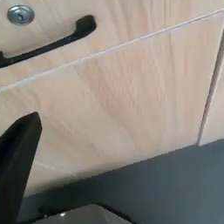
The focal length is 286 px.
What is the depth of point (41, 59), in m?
0.34
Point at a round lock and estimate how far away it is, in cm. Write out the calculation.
Location: (18, 14)
Edge pixels: (7, 15), (34, 15)
Size in pixels = 34 - 7 = 27 px
Physical size: about 2.4 cm
Distance from the camera = focal length * physical size / size in pixels = 286 * 2.4 / 27 = 25.4 cm
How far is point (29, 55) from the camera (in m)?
0.31
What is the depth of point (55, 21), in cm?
28.8
